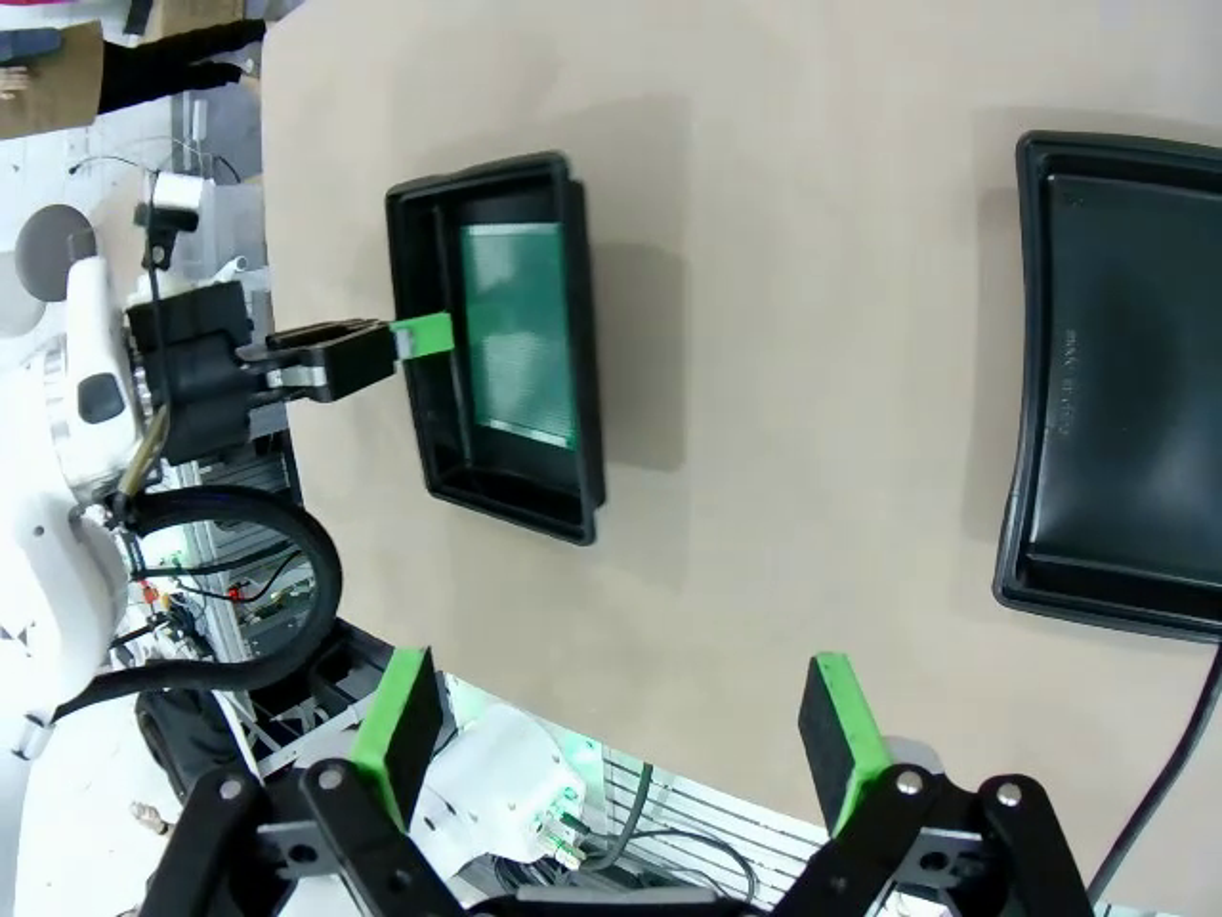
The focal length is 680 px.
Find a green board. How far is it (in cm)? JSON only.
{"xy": [510, 258], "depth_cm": 34.8}
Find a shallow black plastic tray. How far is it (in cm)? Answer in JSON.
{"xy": [1114, 514], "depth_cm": 23.8}
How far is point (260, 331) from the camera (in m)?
1.63
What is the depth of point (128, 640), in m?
1.84
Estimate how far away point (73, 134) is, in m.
1.98
